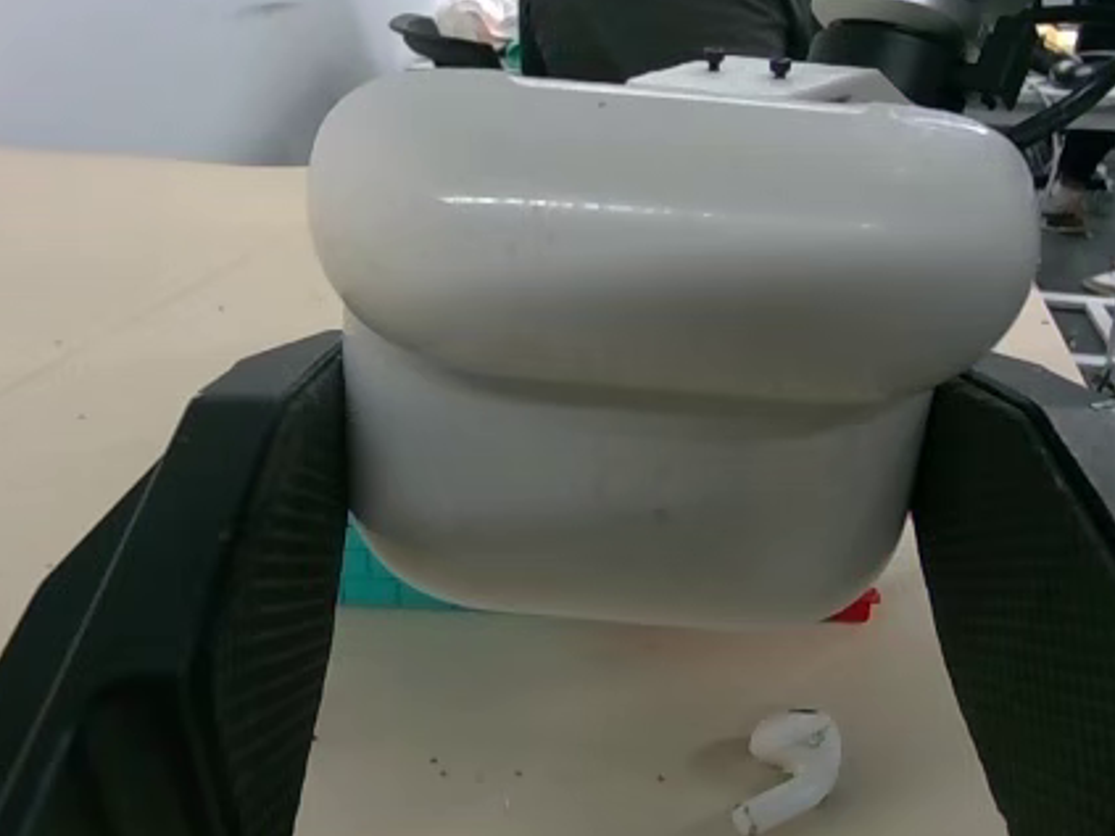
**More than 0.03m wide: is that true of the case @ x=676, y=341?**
yes

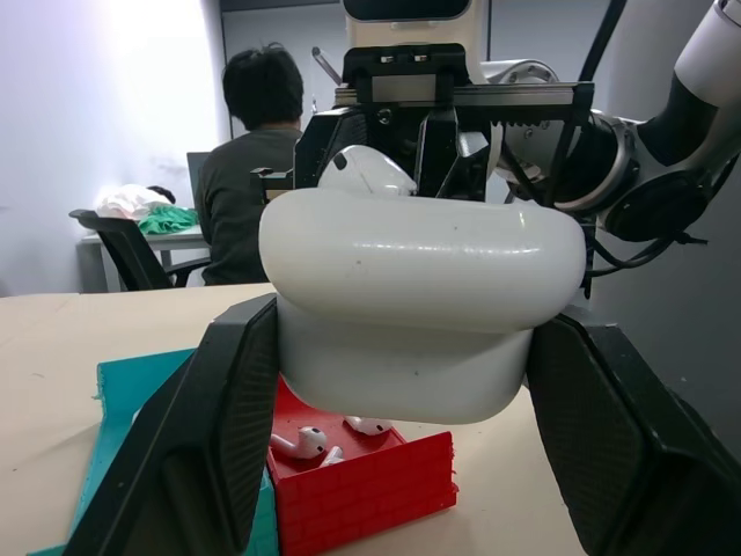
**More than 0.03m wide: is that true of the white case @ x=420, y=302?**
yes

